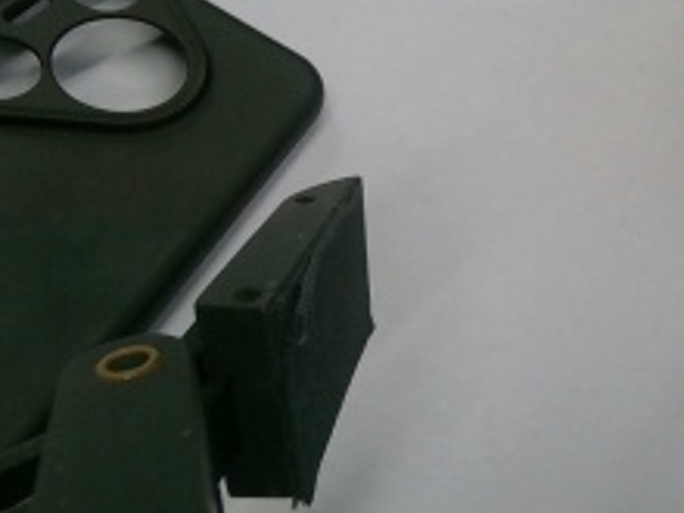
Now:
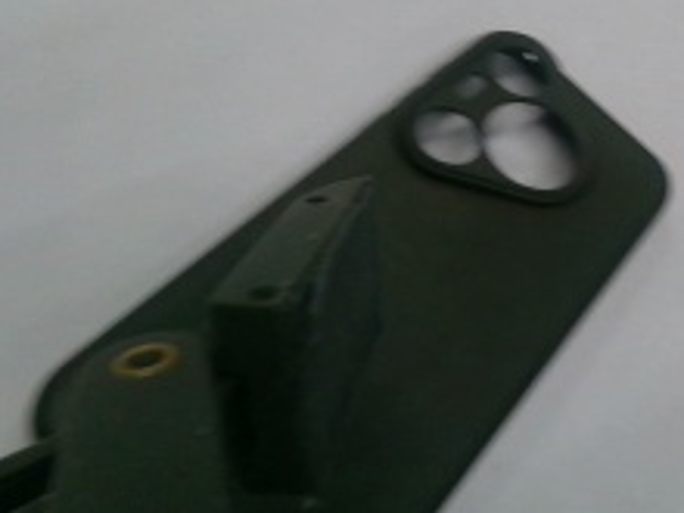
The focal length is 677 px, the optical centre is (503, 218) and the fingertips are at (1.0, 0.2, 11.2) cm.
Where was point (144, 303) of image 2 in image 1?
out of view
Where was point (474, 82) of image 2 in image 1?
[31, 4]
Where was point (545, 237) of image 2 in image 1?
[145, 162]
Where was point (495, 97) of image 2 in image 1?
[64, 18]
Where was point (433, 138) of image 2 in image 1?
out of view
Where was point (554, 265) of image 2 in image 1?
[157, 192]
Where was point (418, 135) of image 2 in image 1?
out of view
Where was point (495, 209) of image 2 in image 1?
[67, 142]
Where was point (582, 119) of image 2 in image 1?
[191, 23]
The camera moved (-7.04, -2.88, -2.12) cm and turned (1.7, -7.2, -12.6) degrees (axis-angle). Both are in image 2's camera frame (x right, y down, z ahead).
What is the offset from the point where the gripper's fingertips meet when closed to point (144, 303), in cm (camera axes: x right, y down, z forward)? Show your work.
Same point in image 1: out of view, so can't triangulate
Depth by eye ≈ 14.3 cm
Right of the camera = (x - centre x) × depth / focal length = (144 - 503) × 14.3 / 677 = -7.6 cm
Down from the camera = (y - centre y) × depth / focal length = (303 - 218) × 14.3 / 677 = 1.8 cm
From the fingertips = (right, down, depth) - fingertips = (-7.6, 1.8, 14.3) - (1.0, 0.2, 11.2) = (-8.6, 1.6, 3.1) cm
Between the fingers? no
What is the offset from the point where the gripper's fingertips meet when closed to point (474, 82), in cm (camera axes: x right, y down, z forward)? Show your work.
Same point in image 1: (31, 4)
Lens distortion: small
With the camera's turn undone = (31, 4) rotated by (-1.7, 7.2, 12.6) degrees = (201, -41)
Disparity in x = 201 - 474 = -273 px
Pixels from centre = 201 - 503 = -302 px
Depth = (focal length × move right - pixels from centre × move ahead) / disparity = (677 × (-7.04) - (-302) × (-2.12)) / (-273) = (-4766.08 - 640.24) / (-273) = -5406.32 / (-273) = 19.8 cm
Right of the camera = (x - centre x) × depth / focal length = (474 - 503) × 19.8 / 677 = -0.8 cm
Down from the camera = (y - centre y) × depth / focal length = (82 - 218) × 19.8 / 677 = -4.0 cm
From the fingertips = (right, down, depth) - fingertips = (-0.8, -4.0, 19.8) - (1.0, 0.2, 11.2) = (-1.8, -4.2, 8.6) cm
Between the fingers? no
